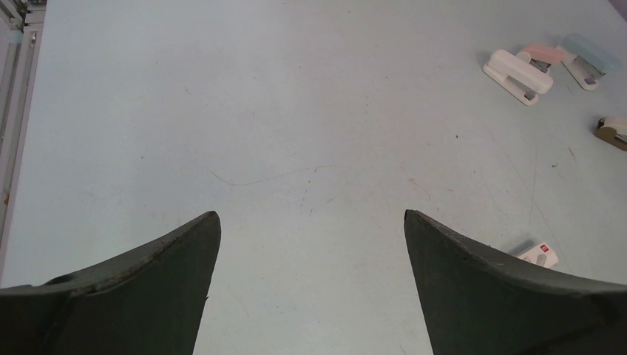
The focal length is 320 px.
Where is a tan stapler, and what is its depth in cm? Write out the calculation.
Location: (612, 132)
Endpoints: (610, 117), (610, 144)
Span in pixels = 144 − 117 = 27 px
True span ≈ 4.5 cm
Depth = focal length × true span ÷ span in pixels = 320 × 4.5 ÷ 27 = 53.3 cm
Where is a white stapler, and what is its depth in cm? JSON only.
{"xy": [517, 72], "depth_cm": 51.3}
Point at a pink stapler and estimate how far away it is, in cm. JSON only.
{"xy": [543, 54], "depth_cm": 53.9}
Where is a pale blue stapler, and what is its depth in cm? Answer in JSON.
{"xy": [590, 61], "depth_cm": 54.7}
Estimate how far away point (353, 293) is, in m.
0.377
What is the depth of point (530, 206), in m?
0.453
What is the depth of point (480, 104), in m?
0.523
